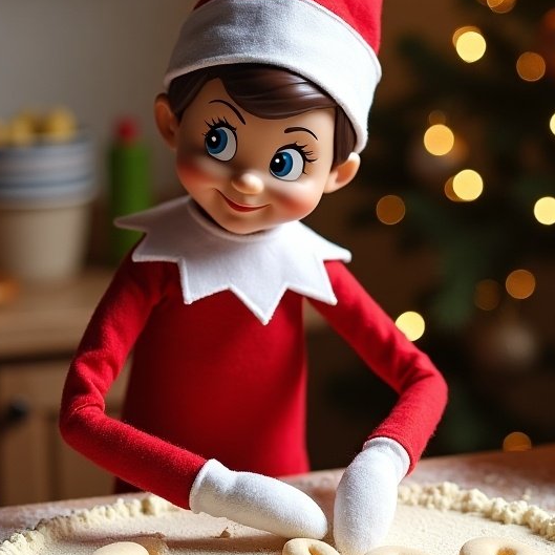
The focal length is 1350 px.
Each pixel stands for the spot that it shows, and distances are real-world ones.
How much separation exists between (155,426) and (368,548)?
26 centimetres

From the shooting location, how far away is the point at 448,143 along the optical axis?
195cm

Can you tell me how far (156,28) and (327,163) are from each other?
149 cm

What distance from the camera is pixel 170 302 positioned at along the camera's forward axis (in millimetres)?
1064

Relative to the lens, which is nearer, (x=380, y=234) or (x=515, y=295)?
(x=515, y=295)

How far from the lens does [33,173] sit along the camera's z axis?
81.3 inches

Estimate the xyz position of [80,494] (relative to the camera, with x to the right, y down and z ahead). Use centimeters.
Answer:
(-29, 32, 199)

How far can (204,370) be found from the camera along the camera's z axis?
1.08 meters

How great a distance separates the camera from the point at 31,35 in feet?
7.79

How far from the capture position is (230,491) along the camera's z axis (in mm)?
908

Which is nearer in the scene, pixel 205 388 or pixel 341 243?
pixel 205 388

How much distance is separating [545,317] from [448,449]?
0.63m

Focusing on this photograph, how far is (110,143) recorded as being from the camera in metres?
2.38

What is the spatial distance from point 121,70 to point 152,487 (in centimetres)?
159

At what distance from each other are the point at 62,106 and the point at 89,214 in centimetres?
25

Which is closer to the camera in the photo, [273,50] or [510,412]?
[273,50]

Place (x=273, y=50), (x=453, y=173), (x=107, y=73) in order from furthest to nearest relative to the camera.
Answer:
1. (x=107, y=73)
2. (x=453, y=173)
3. (x=273, y=50)

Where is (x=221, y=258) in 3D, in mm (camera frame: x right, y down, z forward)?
(-43, -15, 1034)

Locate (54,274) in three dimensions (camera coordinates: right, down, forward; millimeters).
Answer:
(-354, -5, 2133)

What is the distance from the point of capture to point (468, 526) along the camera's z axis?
977 mm

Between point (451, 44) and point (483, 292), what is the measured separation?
0.51 m

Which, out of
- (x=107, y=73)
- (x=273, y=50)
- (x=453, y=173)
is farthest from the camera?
(x=107, y=73)

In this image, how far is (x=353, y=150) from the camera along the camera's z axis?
3.37 feet
